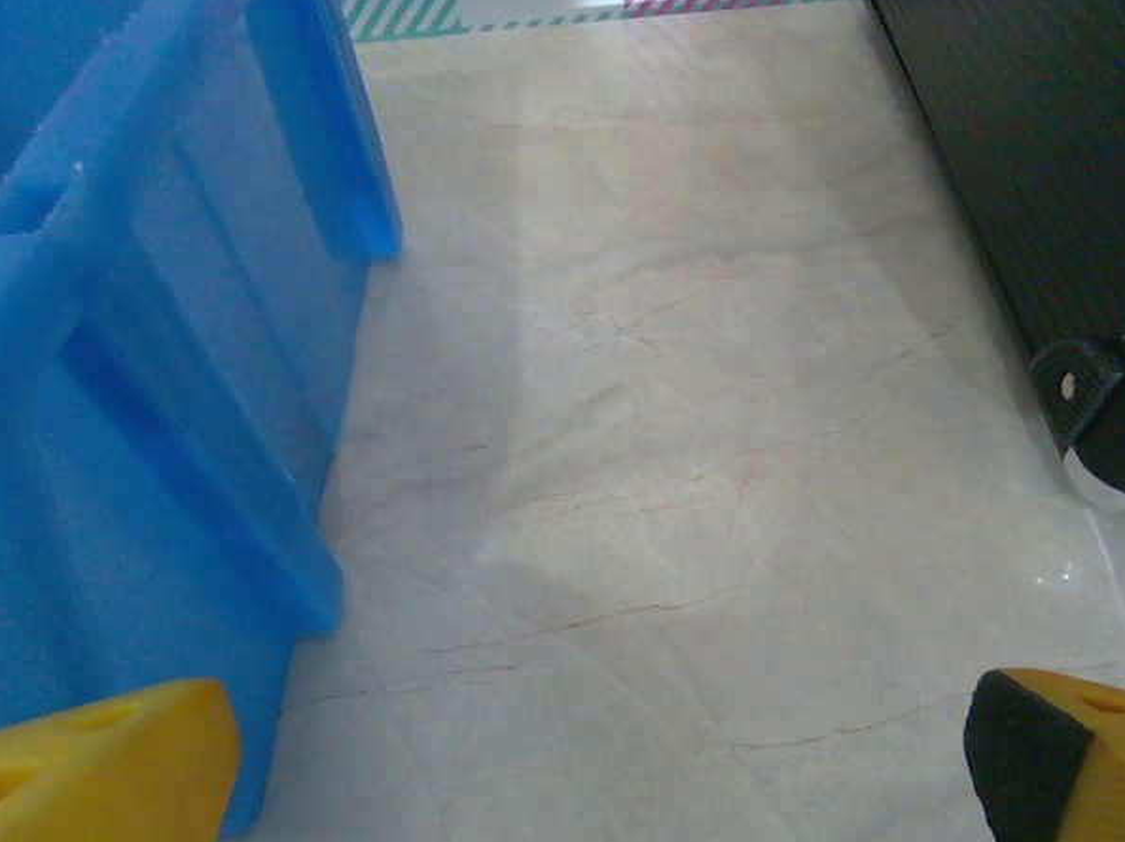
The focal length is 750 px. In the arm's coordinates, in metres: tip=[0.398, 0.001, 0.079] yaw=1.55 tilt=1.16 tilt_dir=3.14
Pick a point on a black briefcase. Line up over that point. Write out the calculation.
Black briefcase: pixel (1059, 87)
Going straight down, the gripper lands at: (617, 839)
Error right in the image ≈ 0.120 m
Error up in the image ≈ 0.158 m
Image right, in the arm's axes = (cos(yaw), sin(yaw)) = (cos(1.55), sin(1.55)) = (0.021, 1.000)
Image up, in the arm's axes = (-sin(yaw), cos(yaw)) = (-1.000, 0.021)
Move = error right × image right + error up × image up = 0.120 × (0.021, 1.000) + 0.158 × (-1.000, 0.021) = (-0.155, 0.123) m
New position = tip + move = (0.398, 0.001) + (-0.155, 0.123) = (0.243, 0.124) m
Length of the move = √((-0.155)² + 0.123²) = 0.198 m
Already lined up (within 0.02 m)? 0.198 ≥ 0.02, so no
